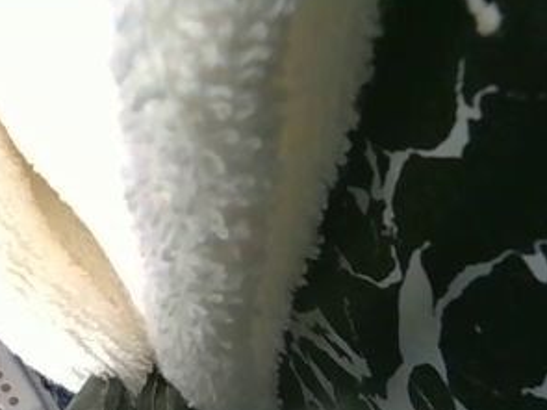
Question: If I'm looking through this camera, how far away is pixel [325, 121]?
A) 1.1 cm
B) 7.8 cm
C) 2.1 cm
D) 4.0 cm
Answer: B)

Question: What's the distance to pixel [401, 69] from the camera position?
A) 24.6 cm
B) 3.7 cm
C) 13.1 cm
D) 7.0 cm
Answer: D)

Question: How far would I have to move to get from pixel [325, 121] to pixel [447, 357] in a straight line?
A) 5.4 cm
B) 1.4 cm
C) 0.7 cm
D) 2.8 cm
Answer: D)

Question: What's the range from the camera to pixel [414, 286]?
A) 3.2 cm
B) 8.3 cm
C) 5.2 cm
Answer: B)

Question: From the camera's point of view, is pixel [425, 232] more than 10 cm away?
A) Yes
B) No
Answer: B)

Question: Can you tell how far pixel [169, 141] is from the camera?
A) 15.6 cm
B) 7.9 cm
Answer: B)

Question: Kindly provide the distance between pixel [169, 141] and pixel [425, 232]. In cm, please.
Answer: 2.6 cm

